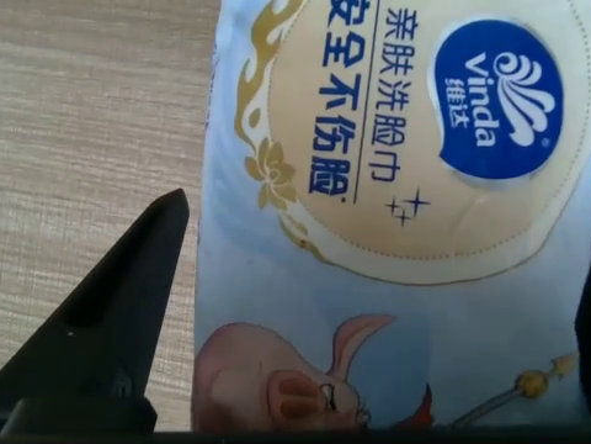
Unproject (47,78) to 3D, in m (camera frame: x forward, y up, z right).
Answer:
(0.185, 0.065, -0.112)

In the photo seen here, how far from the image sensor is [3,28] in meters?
0.188

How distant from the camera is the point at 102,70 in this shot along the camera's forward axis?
17.9 cm

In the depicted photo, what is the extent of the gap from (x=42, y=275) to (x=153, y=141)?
0.082 metres

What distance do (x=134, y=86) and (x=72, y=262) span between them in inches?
3.26

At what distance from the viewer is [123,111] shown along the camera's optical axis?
17.8cm

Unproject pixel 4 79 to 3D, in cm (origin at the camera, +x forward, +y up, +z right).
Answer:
(18.9, 6.6, -13.4)

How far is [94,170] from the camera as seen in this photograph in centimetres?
18.1

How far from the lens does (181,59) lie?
0.171 metres

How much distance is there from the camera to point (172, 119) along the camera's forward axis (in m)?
0.173

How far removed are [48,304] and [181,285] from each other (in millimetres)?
67

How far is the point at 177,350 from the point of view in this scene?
0.572ft

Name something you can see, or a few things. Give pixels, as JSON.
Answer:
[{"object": "tissue pack", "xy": [411, 184]}]

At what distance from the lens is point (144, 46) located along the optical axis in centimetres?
17.4
